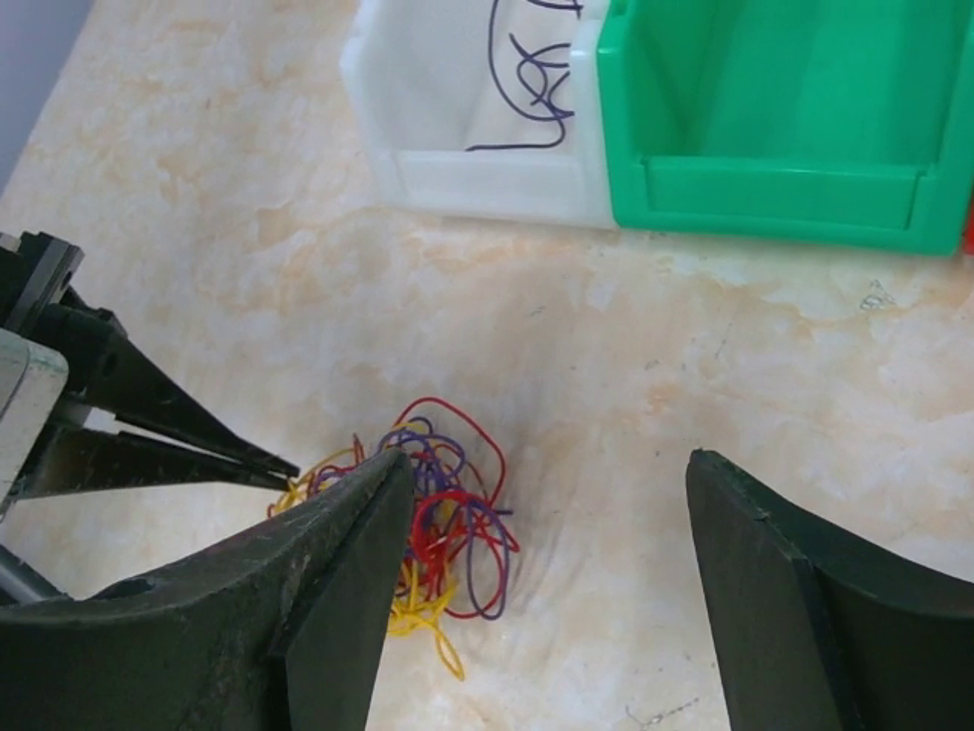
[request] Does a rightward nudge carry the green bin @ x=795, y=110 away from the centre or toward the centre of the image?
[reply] Away from the centre.
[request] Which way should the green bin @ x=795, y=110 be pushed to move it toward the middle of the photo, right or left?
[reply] Left.
